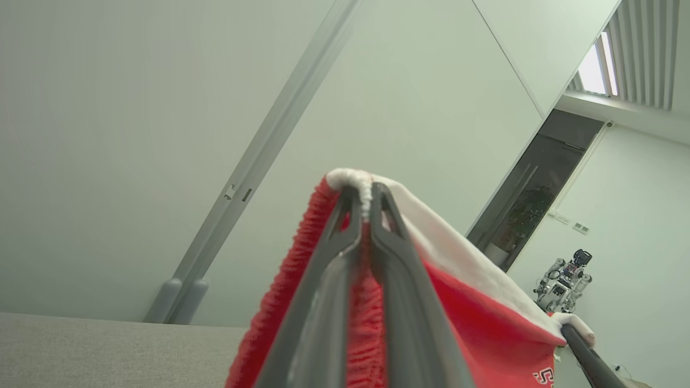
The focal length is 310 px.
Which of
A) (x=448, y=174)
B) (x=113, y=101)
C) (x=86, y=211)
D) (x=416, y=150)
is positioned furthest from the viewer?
(x=448, y=174)

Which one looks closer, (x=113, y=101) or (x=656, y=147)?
(x=113, y=101)

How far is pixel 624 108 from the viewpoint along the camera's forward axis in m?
3.062

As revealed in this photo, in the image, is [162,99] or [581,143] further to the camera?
[581,143]

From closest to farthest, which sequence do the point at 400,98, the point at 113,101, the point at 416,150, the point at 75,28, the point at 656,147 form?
the point at 75,28
the point at 113,101
the point at 400,98
the point at 416,150
the point at 656,147

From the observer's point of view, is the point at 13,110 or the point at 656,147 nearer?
the point at 13,110

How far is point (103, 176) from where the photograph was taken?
565 millimetres

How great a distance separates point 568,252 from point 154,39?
4.442m

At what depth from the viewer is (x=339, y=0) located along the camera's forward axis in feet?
2.070

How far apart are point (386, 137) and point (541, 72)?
2.424ft

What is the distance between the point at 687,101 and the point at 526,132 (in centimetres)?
270.1

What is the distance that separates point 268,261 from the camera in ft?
2.838

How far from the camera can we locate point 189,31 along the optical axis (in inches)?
20.64

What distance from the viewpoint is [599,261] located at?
337.0 cm

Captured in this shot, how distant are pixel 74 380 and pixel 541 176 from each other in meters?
4.969

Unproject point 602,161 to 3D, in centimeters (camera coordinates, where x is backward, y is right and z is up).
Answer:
(-362.8, 317.7, 39.6)

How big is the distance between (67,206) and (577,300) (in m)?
4.392

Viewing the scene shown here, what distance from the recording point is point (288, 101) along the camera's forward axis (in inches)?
26.76

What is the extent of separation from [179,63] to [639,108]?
4213mm

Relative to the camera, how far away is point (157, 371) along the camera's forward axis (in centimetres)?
37.8

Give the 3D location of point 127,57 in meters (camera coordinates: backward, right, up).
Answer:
(-0.499, -0.360, 0.226)

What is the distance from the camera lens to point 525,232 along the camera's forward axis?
4200 mm

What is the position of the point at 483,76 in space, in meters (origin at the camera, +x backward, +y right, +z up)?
(-0.962, 0.448, 0.381)
